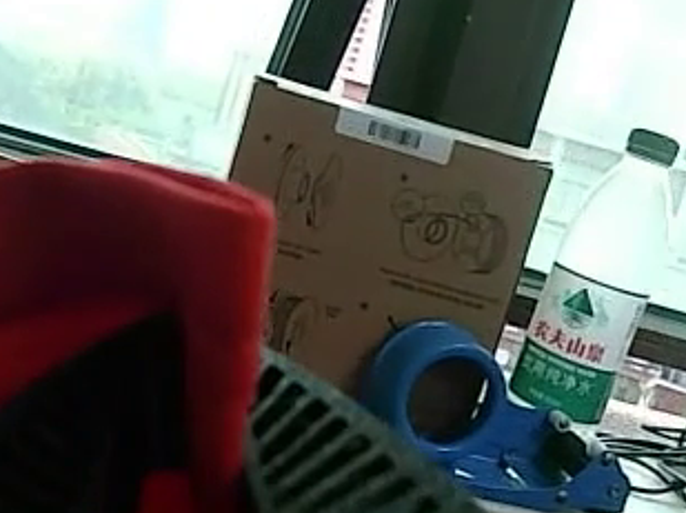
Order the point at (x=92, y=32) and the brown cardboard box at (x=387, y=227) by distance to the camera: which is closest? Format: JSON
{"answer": "brown cardboard box at (x=387, y=227)"}

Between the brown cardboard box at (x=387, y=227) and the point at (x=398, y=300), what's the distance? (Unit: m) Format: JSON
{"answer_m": 0.043}

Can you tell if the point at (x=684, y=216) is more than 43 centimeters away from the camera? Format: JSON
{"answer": true}

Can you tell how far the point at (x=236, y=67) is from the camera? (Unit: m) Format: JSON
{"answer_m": 0.897}

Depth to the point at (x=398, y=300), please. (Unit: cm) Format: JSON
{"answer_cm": 57.7}

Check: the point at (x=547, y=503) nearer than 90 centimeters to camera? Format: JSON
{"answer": true}

